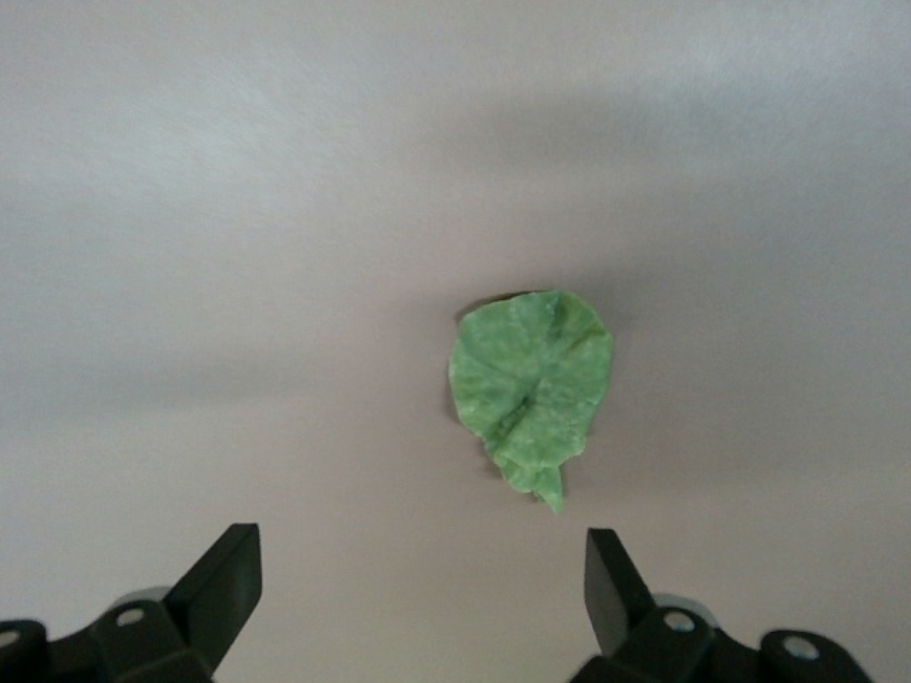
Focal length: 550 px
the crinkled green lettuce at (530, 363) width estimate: 3.9 in
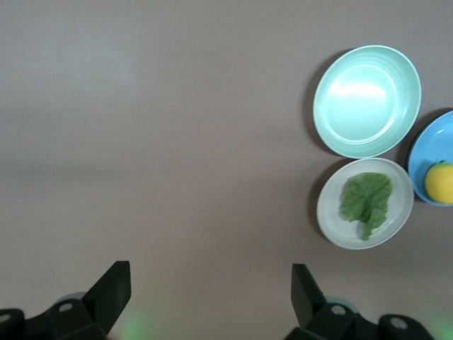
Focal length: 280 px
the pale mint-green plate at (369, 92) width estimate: 7.8 in
